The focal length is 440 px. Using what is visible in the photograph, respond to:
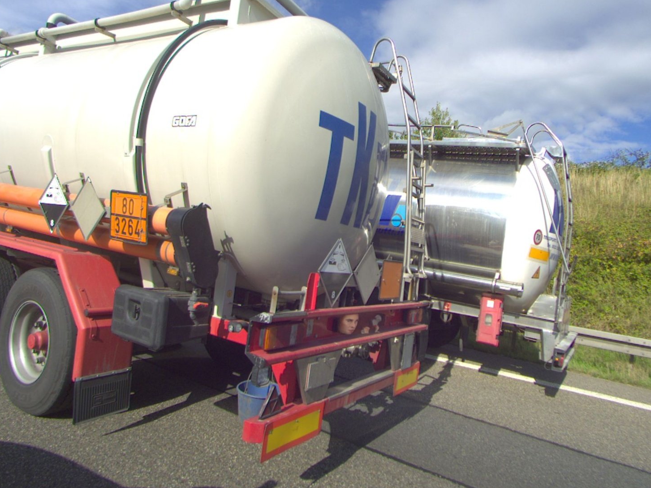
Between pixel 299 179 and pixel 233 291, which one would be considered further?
pixel 233 291

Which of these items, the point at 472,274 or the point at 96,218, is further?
the point at 472,274

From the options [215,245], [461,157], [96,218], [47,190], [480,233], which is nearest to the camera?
[215,245]

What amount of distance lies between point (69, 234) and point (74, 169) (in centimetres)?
55

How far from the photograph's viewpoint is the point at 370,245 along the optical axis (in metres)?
3.69

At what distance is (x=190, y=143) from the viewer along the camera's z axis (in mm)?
2797

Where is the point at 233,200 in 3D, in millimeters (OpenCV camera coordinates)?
(-559, -254, 2715)

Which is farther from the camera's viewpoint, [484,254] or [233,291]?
[484,254]

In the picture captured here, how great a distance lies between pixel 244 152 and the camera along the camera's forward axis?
2628 mm

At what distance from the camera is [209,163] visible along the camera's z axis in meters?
2.72

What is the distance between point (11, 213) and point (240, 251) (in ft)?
7.87

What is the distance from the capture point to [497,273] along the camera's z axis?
5.71 metres

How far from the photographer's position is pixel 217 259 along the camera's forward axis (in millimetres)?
2651

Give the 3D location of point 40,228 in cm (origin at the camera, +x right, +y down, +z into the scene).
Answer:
(-227, -12, 361)

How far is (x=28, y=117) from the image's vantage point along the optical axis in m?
3.99

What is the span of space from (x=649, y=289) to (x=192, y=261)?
41.4ft

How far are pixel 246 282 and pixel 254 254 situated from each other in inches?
13.6

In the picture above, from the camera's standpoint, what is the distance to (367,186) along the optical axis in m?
3.27

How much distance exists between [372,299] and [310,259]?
509 millimetres

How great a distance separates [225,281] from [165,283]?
0.68m

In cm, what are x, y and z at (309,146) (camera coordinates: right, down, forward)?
(-10, -59, 279)

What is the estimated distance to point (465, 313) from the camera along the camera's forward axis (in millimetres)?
6149

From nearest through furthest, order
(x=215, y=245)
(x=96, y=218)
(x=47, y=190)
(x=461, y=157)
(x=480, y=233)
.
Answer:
(x=215, y=245) < (x=96, y=218) < (x=47, y=190) < (x=480, y=233) < (x=461, y=157)
